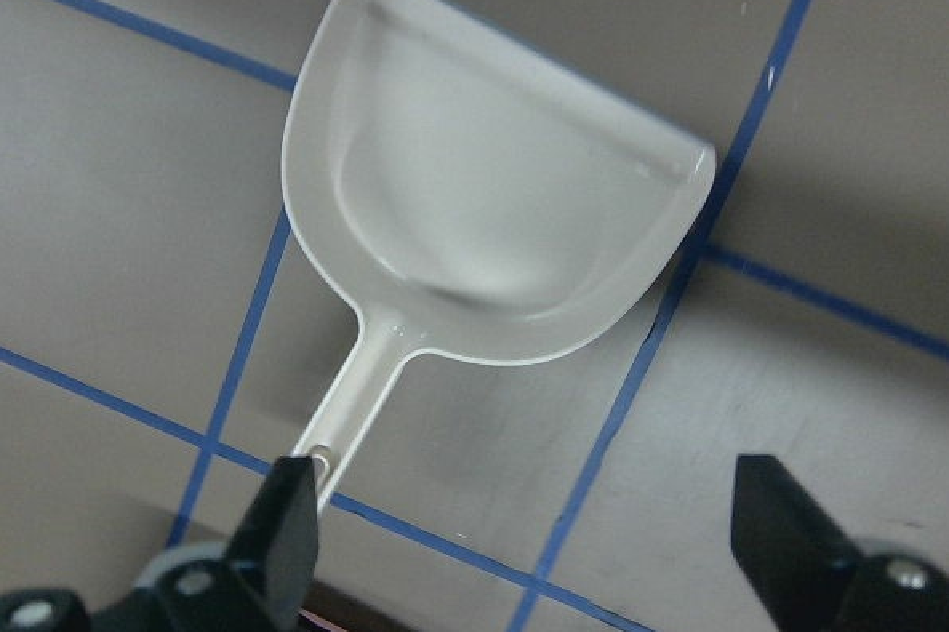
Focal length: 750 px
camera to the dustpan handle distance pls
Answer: The depth is 39.6 centimetres.
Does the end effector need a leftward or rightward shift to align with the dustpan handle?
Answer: Looks like left.
